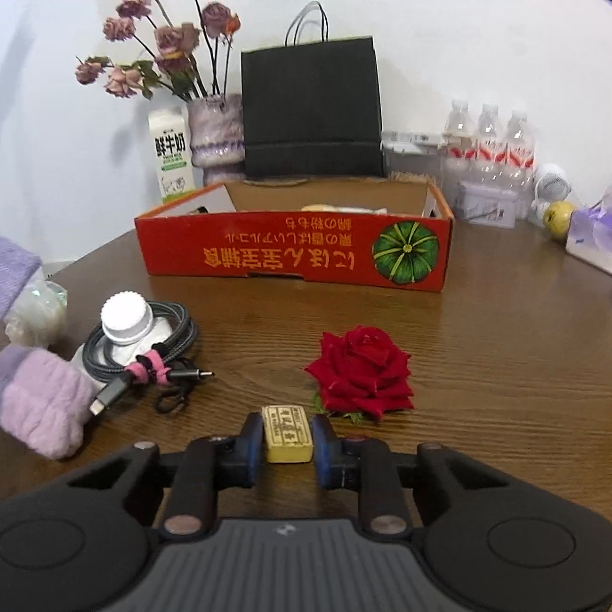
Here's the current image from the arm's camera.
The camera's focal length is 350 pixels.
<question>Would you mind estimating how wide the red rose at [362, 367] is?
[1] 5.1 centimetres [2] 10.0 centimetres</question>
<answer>[1]</answer>
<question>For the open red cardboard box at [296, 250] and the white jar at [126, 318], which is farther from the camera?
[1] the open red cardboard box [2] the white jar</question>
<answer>[1]</answer>
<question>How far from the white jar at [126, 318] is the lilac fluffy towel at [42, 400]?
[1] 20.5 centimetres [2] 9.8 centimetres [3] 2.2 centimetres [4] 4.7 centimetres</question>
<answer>[2]</answer>
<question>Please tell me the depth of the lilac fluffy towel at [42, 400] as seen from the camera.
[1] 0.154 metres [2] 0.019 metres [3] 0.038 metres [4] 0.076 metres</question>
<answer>[1]</answer>
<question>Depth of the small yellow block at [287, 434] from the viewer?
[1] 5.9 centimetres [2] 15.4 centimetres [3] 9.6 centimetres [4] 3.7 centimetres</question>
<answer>[2]</answer>
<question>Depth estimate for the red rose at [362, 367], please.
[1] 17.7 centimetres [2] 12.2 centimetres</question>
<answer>[1]</answer>
